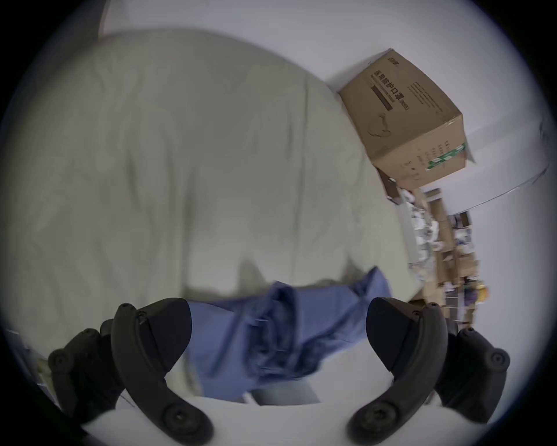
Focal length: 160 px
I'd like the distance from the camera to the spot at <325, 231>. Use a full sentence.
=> The spot at <325, 231> sits 32.4 cm from the camera.
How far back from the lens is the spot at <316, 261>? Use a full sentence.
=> Seen from the camera, the spot at <316, 261> lies at a depth of 29.0 cm.
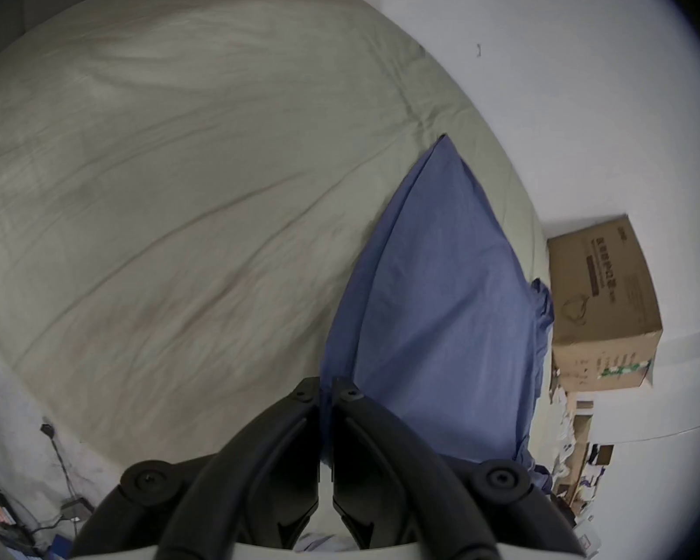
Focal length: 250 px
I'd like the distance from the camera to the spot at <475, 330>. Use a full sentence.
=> The spot at <475, 330> sits 31.0 cm from the camera.
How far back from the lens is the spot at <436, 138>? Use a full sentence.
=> Seen from the camera, the spot at <436, 138> lies at a depth of 37.4 cm.
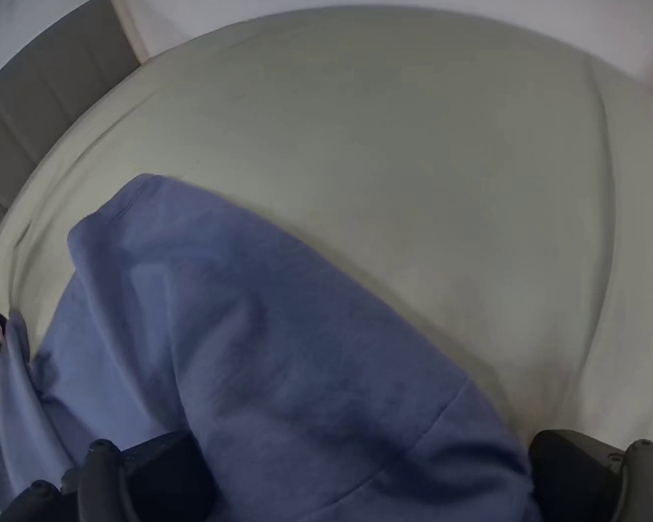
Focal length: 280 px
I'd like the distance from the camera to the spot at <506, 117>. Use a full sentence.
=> The spot at <506, 117> sits 12.6 cm from the camera.
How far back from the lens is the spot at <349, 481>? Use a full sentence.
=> Seen from the camera, the spot at <349, 481> lies at a depth of 6.1 cm.
